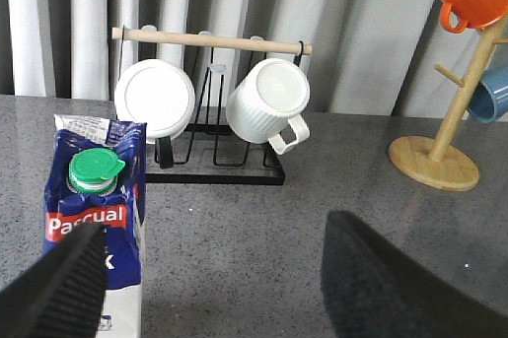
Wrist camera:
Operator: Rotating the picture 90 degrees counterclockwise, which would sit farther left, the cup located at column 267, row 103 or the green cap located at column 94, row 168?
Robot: the cup
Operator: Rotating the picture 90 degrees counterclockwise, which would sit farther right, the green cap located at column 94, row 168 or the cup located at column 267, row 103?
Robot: the green cap
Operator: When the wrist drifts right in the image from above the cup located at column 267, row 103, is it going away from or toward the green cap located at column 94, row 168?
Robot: away from
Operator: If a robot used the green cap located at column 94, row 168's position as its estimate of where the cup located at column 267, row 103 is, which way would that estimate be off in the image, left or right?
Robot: left
